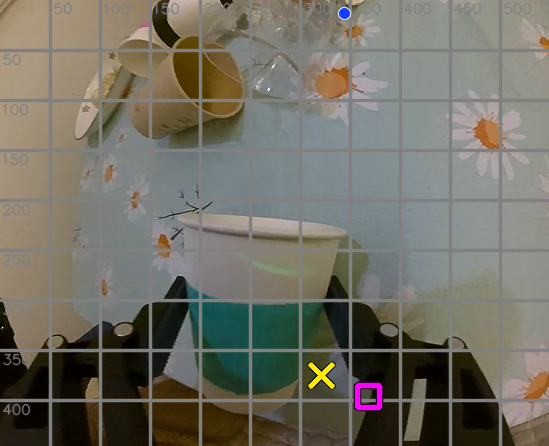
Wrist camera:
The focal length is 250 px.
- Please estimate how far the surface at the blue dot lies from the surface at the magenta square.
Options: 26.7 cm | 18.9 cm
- 26.7 cm
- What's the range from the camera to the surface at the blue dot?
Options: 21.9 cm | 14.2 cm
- 14.2 cm
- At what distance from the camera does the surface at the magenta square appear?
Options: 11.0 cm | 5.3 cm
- 11.0 cm
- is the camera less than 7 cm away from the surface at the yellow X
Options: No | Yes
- No
